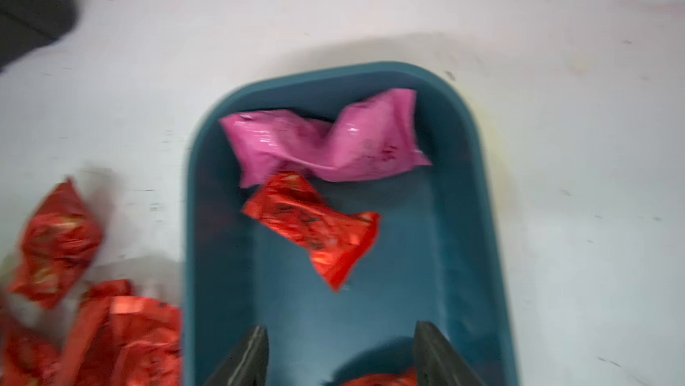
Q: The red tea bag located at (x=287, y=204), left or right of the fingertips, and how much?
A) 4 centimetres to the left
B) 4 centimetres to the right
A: A
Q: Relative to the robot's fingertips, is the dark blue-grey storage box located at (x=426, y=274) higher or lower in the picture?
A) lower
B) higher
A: B
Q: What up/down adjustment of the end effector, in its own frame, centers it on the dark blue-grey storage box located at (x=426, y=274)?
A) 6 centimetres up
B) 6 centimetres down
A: B
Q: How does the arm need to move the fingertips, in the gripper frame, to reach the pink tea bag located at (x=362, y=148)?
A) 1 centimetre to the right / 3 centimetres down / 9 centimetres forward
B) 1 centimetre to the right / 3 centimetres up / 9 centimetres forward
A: B
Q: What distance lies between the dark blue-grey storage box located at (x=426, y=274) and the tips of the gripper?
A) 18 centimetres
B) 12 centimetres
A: B
